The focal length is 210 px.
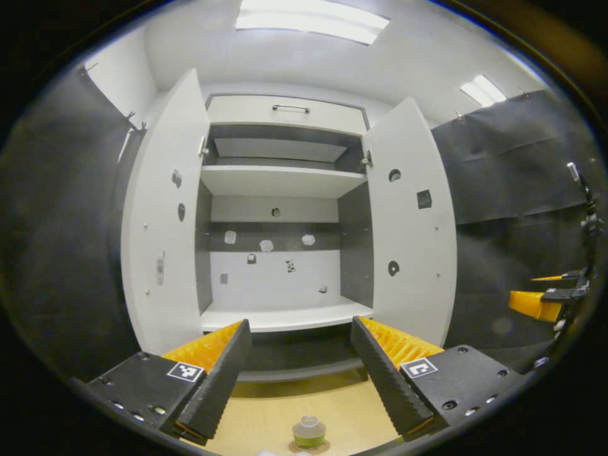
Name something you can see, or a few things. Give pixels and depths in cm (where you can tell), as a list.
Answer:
- white cabinet (284,253): 70.0 cm
- round coaster (295,448)

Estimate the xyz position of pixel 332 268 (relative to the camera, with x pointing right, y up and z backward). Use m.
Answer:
(0.107, -0.172, -0.730)

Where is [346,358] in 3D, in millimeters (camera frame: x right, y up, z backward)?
(133, -456, -492)

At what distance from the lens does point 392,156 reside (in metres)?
0.426

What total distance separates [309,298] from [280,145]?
24.21 inches

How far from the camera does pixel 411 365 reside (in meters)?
0.063

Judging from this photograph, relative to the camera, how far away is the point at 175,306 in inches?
10.29

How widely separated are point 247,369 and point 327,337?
34.4 centimetres

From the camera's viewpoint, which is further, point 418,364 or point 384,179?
point 384,179

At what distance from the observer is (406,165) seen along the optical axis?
380 mm

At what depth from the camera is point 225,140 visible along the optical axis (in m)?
0.556

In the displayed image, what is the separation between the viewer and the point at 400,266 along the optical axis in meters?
0.396

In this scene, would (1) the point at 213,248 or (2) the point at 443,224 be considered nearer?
(2) the point at 443,224

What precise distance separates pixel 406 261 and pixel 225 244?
0.562 meters

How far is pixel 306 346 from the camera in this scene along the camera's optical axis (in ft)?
1.995

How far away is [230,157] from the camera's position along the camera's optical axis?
2.262ft

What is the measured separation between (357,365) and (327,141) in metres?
0.782

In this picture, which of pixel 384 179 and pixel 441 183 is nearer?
pixel 441 183
